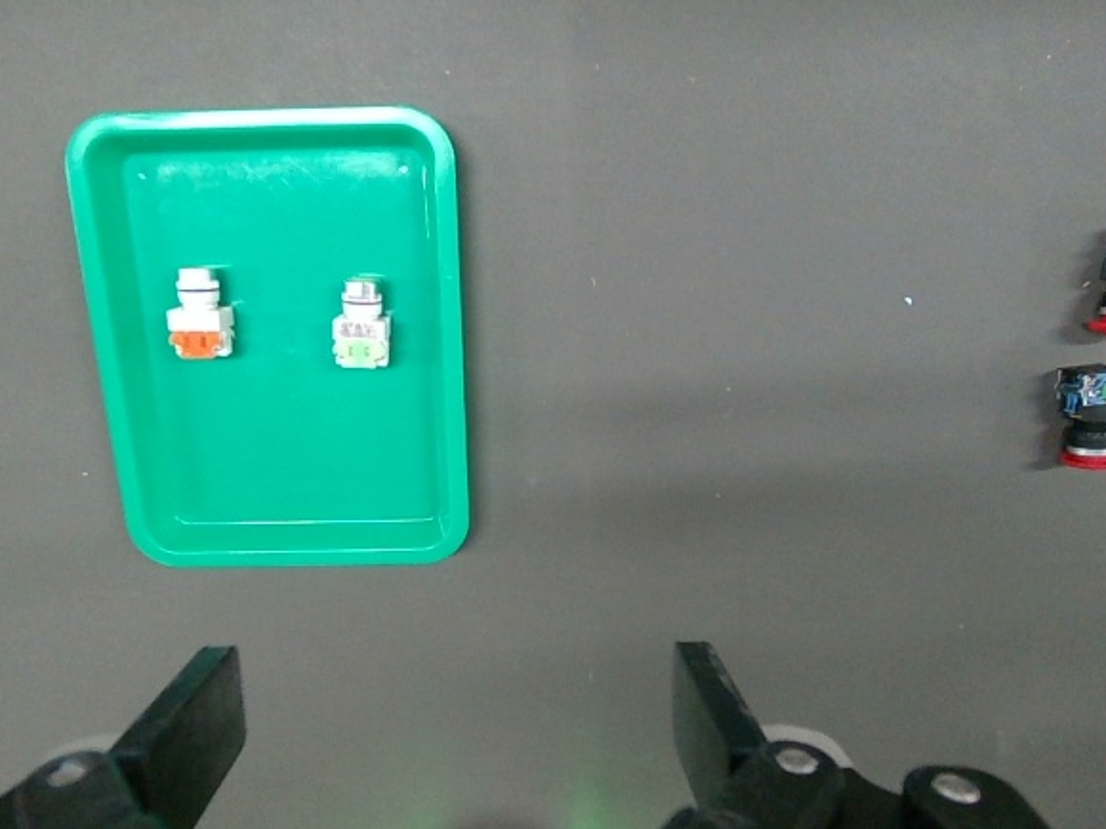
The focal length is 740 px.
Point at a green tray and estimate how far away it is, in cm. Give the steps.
Location: (269, 454)
Opposite edges: (259, 110), (276, 565)
Size in the image = √((276 - 259)² + (565 - 110)²) = 455 px
Real size ≈ 33.2 cm
Distance = focal length × real size / size in the image = 740 × 33.2 / 455 = 54.0 cm
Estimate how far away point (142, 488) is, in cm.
55.9
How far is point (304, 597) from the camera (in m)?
0.611
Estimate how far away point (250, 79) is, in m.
0.506
